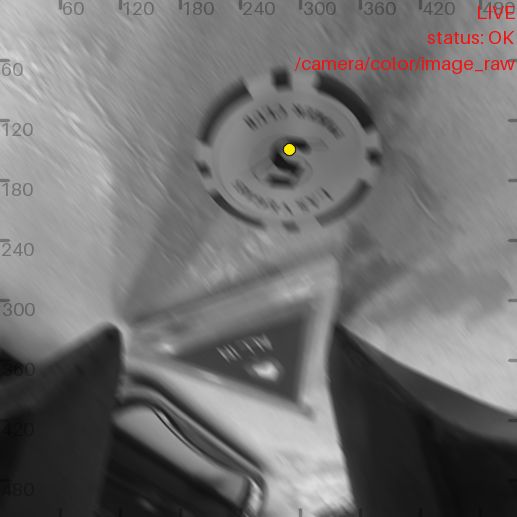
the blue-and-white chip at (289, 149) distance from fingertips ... 2.7 inches
